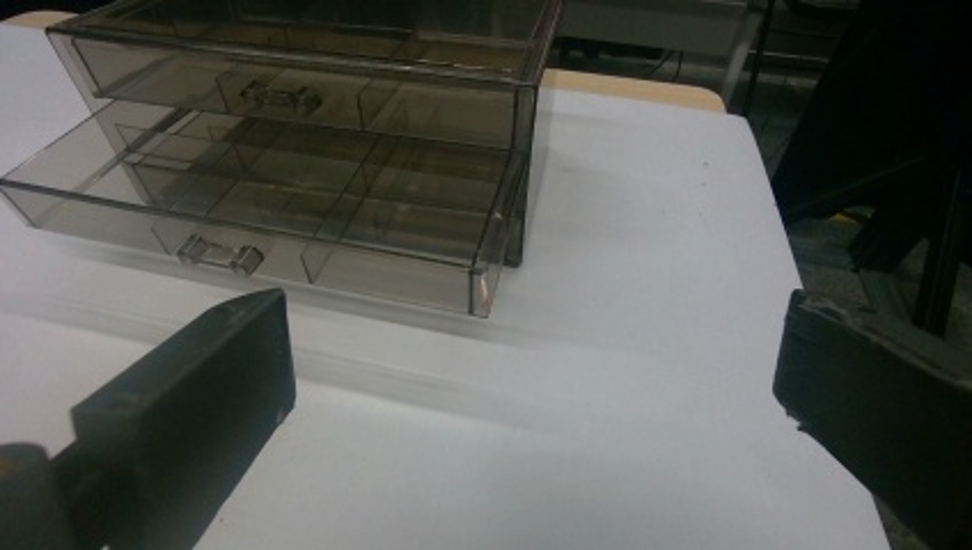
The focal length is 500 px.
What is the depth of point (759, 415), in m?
0.216
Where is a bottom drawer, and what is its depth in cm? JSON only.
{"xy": [358, 211], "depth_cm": 26.4}
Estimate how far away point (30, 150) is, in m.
0.349
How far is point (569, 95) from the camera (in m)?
0.436
